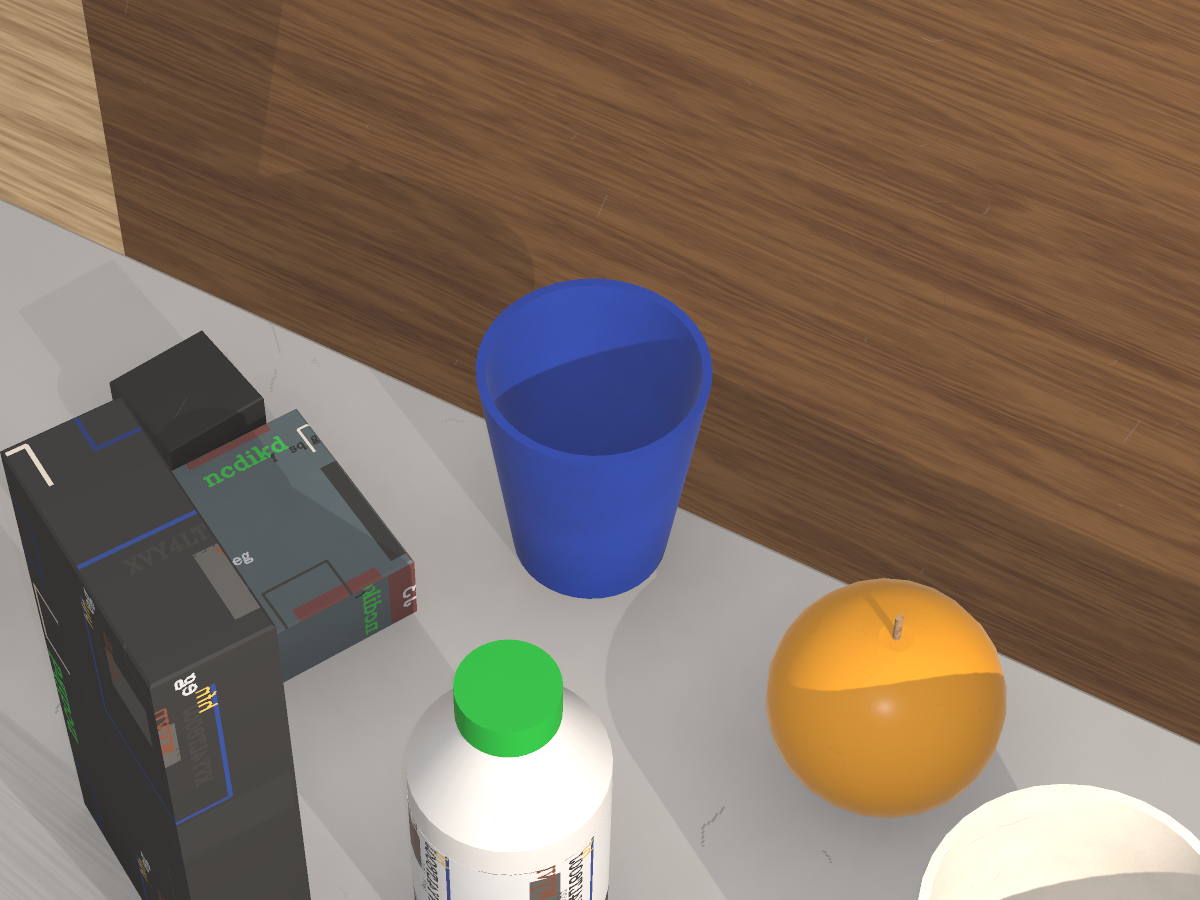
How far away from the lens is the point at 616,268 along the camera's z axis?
4.394 ft

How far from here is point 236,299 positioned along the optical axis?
59.91 inches

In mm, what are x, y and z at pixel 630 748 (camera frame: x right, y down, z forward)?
(10, 95, 948)

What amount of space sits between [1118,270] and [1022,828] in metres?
0.40

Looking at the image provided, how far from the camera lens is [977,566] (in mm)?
1364

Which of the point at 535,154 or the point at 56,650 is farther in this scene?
the point at 535,154

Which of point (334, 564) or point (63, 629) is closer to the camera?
point (63, 629)

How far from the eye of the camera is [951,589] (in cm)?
138.8

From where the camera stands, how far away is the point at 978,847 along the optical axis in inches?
32.50

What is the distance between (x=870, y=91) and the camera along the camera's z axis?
1.17 metres

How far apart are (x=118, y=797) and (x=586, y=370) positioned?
0.709 ft

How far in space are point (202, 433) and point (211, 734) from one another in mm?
221

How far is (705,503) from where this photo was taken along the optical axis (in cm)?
144.0

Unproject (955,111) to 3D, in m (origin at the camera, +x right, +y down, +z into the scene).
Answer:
(0.138, -0.132, 1.155)

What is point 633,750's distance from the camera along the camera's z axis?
947 mm

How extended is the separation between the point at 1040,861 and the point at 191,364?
1.095 feet

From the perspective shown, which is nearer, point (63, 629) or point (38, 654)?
point (63, 629)

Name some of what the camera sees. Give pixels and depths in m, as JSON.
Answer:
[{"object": "cup", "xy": [592, 402], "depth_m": 0.984}]
